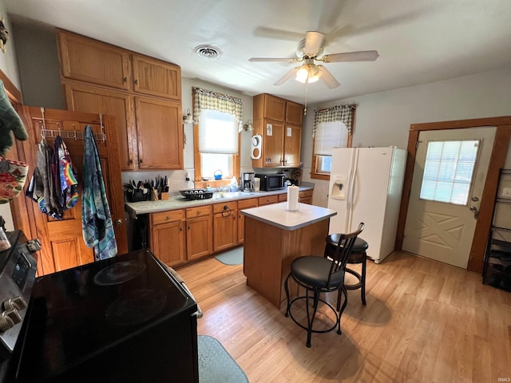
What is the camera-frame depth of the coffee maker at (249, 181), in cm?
369.5
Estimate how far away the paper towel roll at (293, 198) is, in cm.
225.6
